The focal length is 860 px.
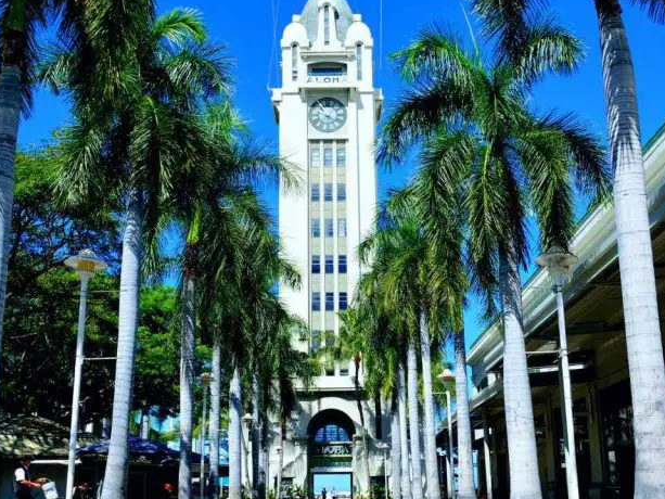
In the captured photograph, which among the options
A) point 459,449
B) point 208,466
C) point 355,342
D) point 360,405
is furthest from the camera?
point 360,405

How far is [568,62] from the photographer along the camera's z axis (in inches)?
731

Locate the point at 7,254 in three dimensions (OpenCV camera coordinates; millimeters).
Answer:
(-4750, 69, 12641)

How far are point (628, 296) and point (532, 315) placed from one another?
49.0ft

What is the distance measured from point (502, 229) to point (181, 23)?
31.4 ft

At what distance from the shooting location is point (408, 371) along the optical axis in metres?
36.8

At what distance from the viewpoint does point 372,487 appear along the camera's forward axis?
221 ft

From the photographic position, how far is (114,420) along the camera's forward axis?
19323mm

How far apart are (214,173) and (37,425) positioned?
1301 centimetres

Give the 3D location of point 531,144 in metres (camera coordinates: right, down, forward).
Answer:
(4.36, -2.30, 18.81)

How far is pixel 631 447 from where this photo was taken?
27694mm

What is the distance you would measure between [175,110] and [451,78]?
679 centimetres

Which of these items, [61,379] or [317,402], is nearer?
[61,379]

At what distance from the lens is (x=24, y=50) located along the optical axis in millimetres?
13554

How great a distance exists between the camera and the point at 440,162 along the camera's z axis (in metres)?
20.0

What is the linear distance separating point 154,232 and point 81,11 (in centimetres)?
940

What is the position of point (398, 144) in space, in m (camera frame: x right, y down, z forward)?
(1.71, -2.70, 22.13)

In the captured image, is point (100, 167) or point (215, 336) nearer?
point (100, 167)

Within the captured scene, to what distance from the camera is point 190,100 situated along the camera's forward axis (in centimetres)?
2240

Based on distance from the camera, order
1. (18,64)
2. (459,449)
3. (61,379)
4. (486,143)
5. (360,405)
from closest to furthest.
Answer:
(18,64) < (486,143) < (459,449) < (61,379) < (360,405)

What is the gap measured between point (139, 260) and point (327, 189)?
5923 cm

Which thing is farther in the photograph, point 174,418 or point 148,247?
point 174,418

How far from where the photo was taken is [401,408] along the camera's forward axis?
39609mm
